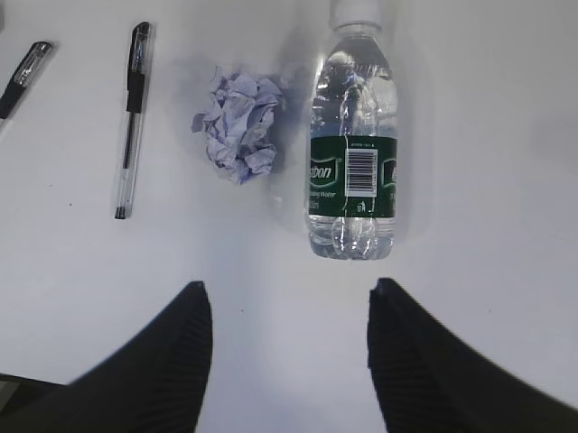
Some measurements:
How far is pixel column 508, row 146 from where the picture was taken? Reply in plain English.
The depth of pixel column 508, row 146 is 343 millimeters.

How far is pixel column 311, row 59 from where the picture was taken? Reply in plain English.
The depth of pixel column 311, row 59 is 344 millimeters.

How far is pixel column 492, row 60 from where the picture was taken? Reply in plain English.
The depth of pixel column 492, row 60 is 340 millimeters.

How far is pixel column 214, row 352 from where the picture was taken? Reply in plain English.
The depth of pixel column 214, row 352 is 356 millimeters.

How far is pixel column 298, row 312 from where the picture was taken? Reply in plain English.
The depth of pixel column 298, row 312 is 353 millimeters.

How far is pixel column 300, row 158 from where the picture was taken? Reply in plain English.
The depth of pixel column 300, row 158 is 348 millimeters.

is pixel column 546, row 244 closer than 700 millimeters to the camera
Yes

